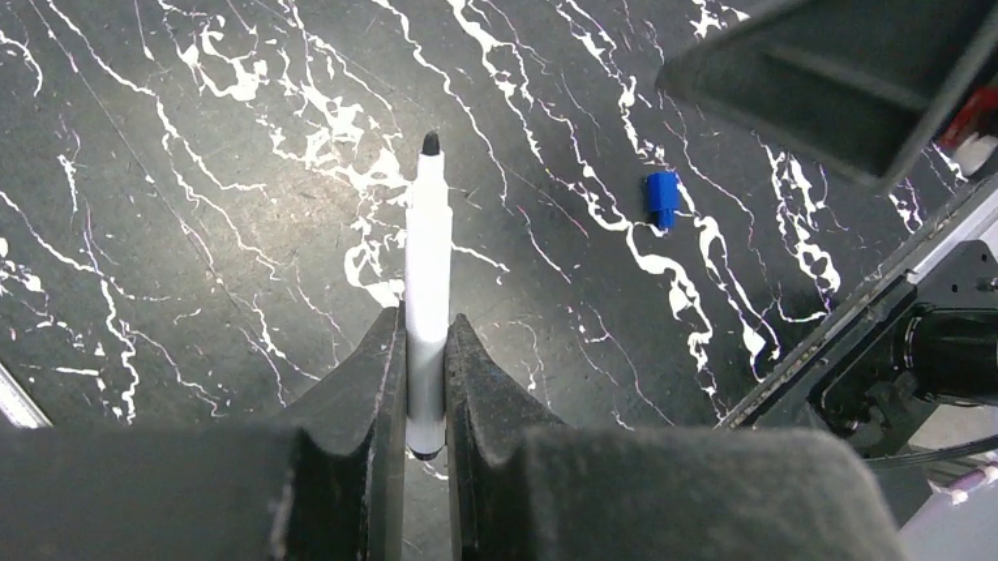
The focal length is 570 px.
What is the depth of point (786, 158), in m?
0.38
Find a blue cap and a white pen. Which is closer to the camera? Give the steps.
Blue cap: pixel (662, 183), depth ≈ 33.7 cm
White pen: pixel (427, 209), depth ≈ 11.1 cm
Comparison: 11.1 < 33.7
Closer: white pen
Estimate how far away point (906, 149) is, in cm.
15.1
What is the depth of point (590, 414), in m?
0.32
